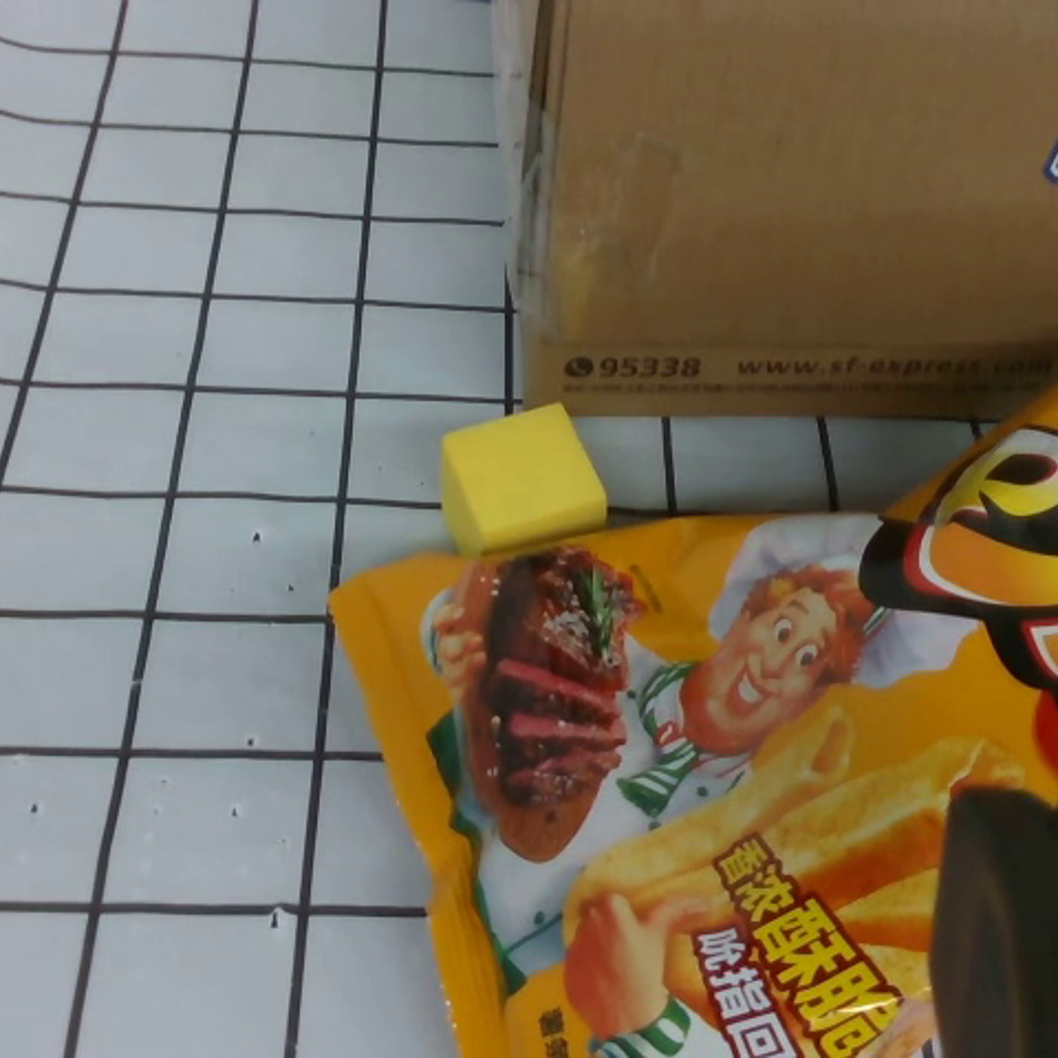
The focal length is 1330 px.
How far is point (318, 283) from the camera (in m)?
0.447
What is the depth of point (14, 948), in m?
0.315
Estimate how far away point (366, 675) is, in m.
0.336
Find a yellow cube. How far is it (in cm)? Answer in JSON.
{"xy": [521, 483], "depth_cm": 35.5}
